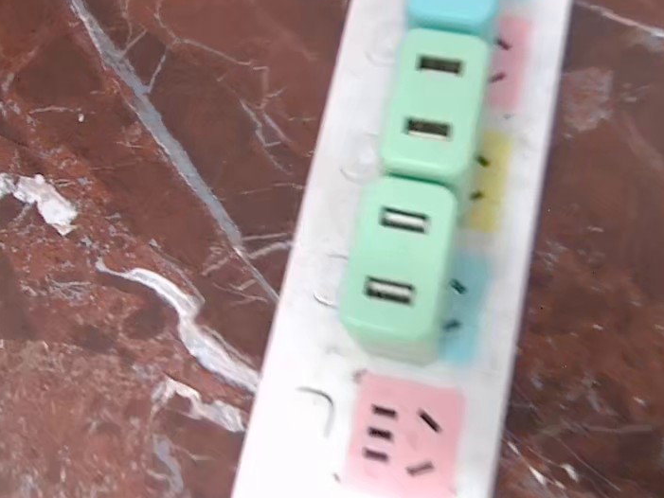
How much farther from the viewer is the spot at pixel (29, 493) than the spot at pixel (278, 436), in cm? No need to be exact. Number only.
4

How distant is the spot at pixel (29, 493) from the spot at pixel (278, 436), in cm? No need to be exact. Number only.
11

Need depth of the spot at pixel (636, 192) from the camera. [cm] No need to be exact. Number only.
23

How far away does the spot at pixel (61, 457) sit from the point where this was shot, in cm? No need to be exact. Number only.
25

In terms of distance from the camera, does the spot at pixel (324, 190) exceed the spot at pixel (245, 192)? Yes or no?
no

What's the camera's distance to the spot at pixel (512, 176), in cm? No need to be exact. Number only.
21

